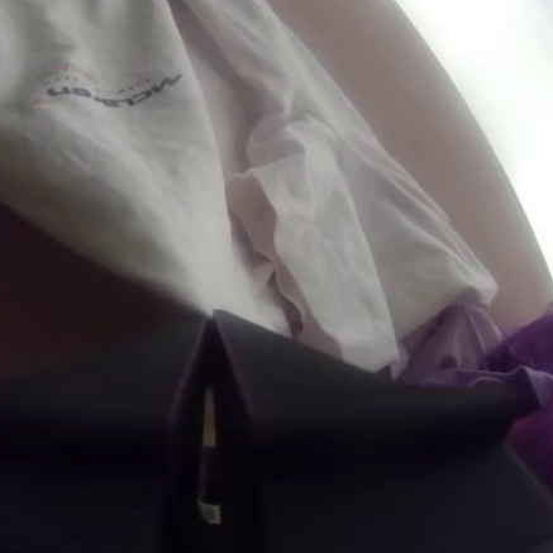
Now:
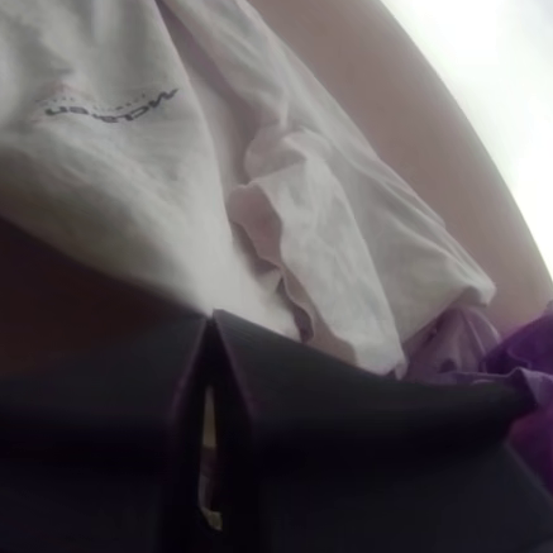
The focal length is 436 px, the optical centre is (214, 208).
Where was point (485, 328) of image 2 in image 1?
[486, 326]
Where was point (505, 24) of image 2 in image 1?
[513, 23]
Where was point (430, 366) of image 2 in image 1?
[431, 362]
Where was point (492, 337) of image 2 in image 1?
[494, 335]
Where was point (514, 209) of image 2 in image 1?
[517, 208]
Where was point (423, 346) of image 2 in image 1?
[422, 342]
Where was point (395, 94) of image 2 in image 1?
[401, 87]
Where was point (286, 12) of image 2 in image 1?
[294, 1]
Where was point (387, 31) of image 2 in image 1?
[395, 24]
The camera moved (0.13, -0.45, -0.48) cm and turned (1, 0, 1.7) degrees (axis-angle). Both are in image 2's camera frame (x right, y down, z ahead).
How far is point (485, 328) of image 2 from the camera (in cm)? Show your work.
Same point in image 1: (486, 326)
Lens distortion: too large to triangulate
Depth by eye ≈ 26.3 cm
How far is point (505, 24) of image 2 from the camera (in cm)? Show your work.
Same point in image 1: (513, 23)
Lens distortion: too large to triangulate
Depth by eye ≈ 43.2 cm
